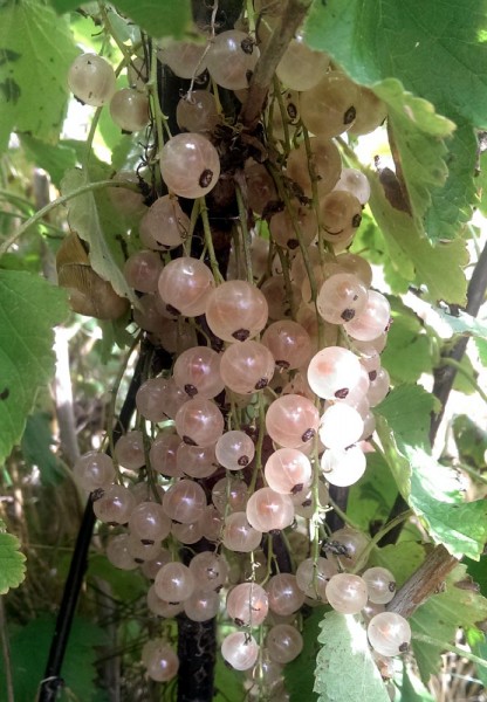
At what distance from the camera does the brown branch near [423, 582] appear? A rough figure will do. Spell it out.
One hundred ninety millimetres.
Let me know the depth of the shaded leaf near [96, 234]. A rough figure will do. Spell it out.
One hundred ninety-one millimetres.
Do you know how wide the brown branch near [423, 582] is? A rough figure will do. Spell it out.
Five millimetres.
